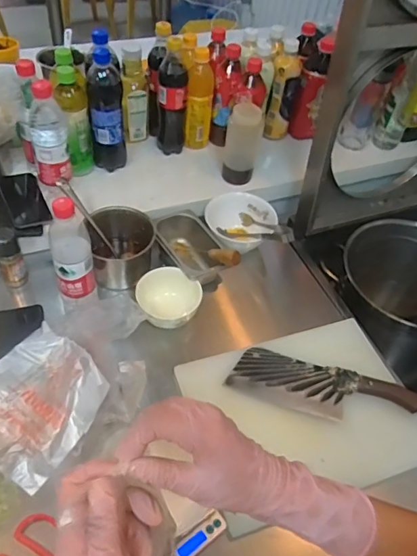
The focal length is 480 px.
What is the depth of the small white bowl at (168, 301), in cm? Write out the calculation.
Edge pixels: (134, 295), (203, 295)
True size ≈ 11.8 cm
Size in the image = 203 − 134 = 69 px
Depth = focal length × true size / size in the image = 480 × 11.8 / 69 = 82.1 cm
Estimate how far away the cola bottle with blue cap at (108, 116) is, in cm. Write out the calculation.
Edge pixels: (99, 46), (113, 171)
True size ≈ 24.2 cm
Size in the image = √((113 − 99)² + (171 − 46)²) = 126 px
Depth = focal length × true size / size in the image = 480 × 24.2 / 126 = 92.2 cm
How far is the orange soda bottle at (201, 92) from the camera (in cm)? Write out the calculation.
Edge pixels: (204, 47), (196, 149)
True size ≈ 21.7 cm
Size in the image = √((204 − 196)² + (149 − 47)²) = 102 px
Depth = focal length × true size / size in the image = 480 × 21.7 / 102 = 102.1 cm
